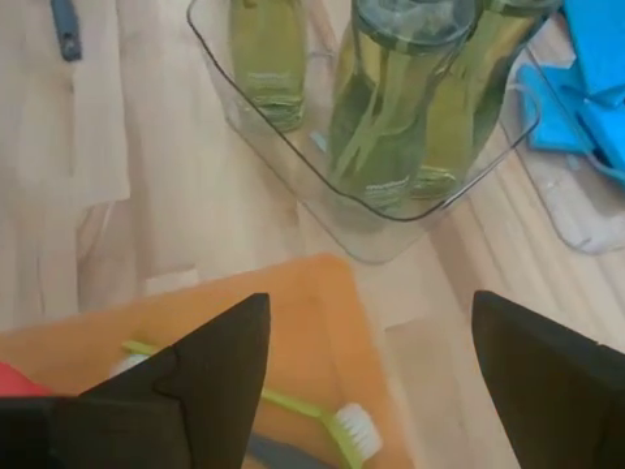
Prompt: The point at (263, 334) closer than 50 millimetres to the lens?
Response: No.

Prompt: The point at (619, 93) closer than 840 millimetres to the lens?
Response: Yes.

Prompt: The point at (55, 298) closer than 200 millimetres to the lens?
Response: No.

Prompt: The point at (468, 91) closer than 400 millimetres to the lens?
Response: Yes.

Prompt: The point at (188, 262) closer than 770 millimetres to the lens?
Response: Yes.

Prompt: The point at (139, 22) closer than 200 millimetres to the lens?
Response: No.

